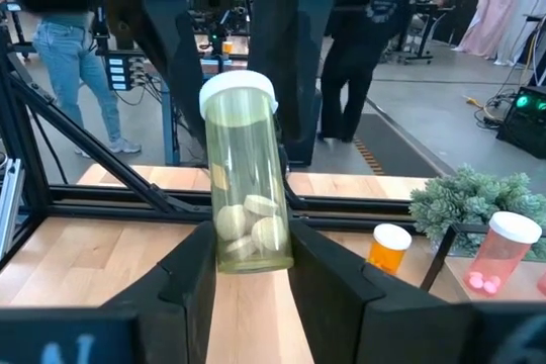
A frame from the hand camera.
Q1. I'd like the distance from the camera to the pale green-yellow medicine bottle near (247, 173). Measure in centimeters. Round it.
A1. 10 centimeters

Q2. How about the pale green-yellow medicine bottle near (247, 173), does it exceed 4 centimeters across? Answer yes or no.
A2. no

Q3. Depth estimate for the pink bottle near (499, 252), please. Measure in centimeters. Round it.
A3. 23 centimeters

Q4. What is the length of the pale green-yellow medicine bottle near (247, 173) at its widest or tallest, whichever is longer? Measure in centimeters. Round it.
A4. 7 centimeters

